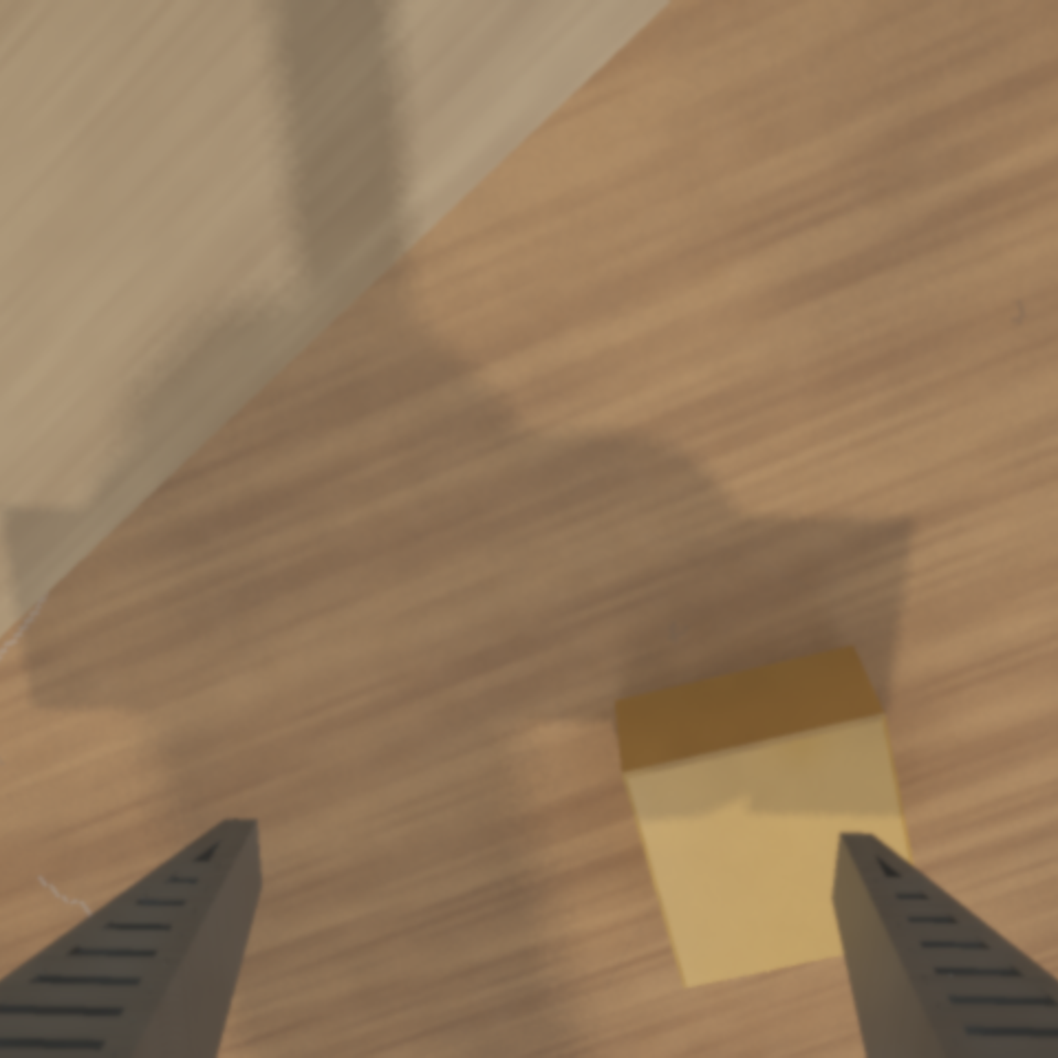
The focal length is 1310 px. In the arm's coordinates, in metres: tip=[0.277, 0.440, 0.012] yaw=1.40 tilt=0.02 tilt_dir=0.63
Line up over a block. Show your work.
Block: pixel (757, 805)
Going straight down, the gripper lands at: (547, 712)
Error right in the image ≈ 0.030 m
Error up in the image ≈ -0.002 m
Image right, in the arm's axes = (cos(yaw), sin(yaw)) = (cos(1.40), sin(1.40)) = (0.170, 0.985)
Image up, in the arm's axes = (-sin(yaw), cos(yaw)) = (-0.985, 0.170)
Move = error right × image right + error up × image up = 0.030 × (0.170, 0.985) + (-0.002) × (-0.985, 0.170) = (0.007, 0.029) m
Goal = tip + move = (0.277, 0.440) + (0.007, 0.029) = (0.284, 0.469) m
Length of the move = √(0.007² + 0.029²) = 0.030 m
Already lined up (within 0.02 m)? 0.030 ≥ 0.02, so no
